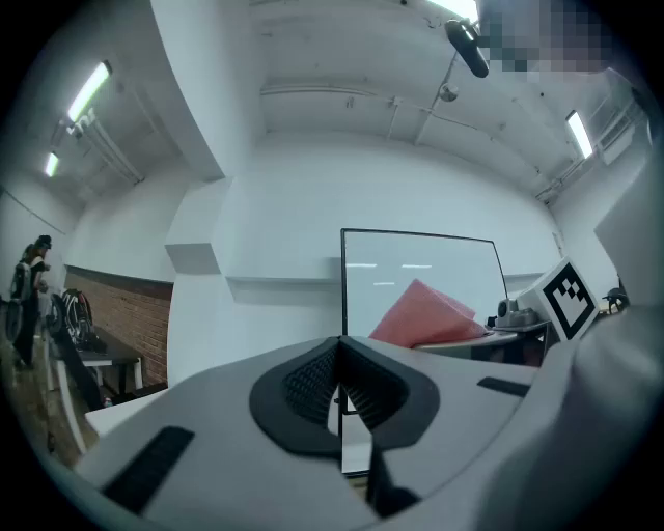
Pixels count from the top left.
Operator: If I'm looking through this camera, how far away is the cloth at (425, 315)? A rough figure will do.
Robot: 0.13 metres
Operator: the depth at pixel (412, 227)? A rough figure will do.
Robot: 1.05 metres
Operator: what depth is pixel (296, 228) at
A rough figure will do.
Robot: 0.97 metres
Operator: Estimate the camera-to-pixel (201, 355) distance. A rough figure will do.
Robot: 0.65 metres
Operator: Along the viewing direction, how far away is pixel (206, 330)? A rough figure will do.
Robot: 0.71 metres
